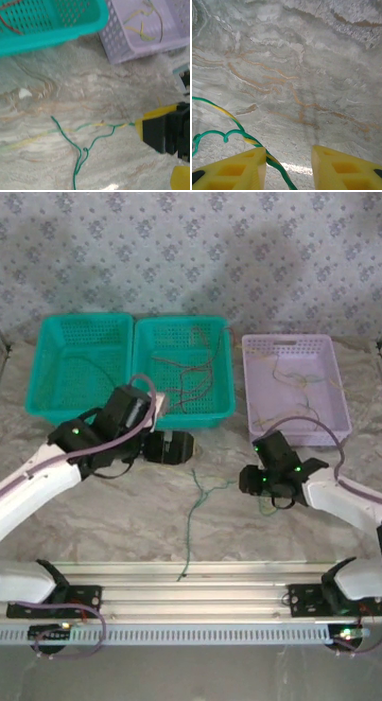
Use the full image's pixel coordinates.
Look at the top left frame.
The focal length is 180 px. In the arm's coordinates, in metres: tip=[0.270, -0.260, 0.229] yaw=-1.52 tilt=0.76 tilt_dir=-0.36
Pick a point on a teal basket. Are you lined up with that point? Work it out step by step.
Teal basket: at (22, 43)
Going straight down, the gripper lands at: (36, 159)
Gap right in the picture ≈ -0.034 m
Gap up in the picture ≈ 0.137 m
Picture right, in the arm's axes = (cos(yaw), sin(yaw)) = (cos(-1.52), sin(-1.52)) = (0.051, -0.999)
Picture up, in the arm's axes = (-sin(yaw), cos(yaw)) = (0.999, 0.051)
Move = gap right × picture right + gap up × picture up = -0.034 × (0.051, -0.999) + 0.137 × (0.999, 0.051) = (0.135, 0.041) m
New position = tip + move = (0.270, -0.260) + (0.135, 0.041) = (0.405, -0.219) m
Length of the move = √(0.135² + 0.041²) = 0.141 m
Lined up (within 0.02 m)? 0.141 ≥ 0.02, so no
